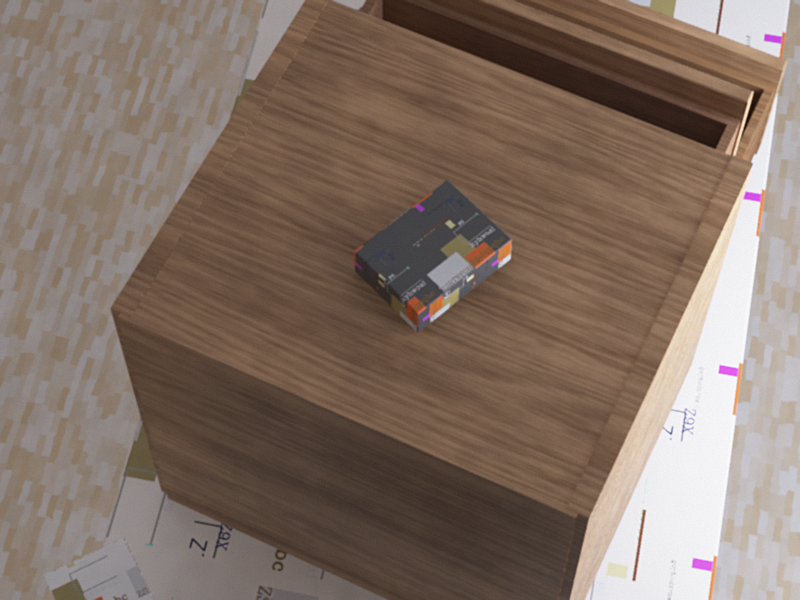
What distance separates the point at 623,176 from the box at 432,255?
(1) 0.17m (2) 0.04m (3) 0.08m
(1) 0.17m
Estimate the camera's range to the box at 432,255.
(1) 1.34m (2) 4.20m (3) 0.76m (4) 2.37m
(1) 1.34m
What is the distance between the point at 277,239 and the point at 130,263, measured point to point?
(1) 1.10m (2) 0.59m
(1) 1.10m
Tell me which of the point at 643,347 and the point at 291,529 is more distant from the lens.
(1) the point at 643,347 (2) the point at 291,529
(2) the point at 291,529
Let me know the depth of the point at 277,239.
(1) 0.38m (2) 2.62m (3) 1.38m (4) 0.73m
(3) 1.38m
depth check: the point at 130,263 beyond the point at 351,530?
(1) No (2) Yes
(2) Yes
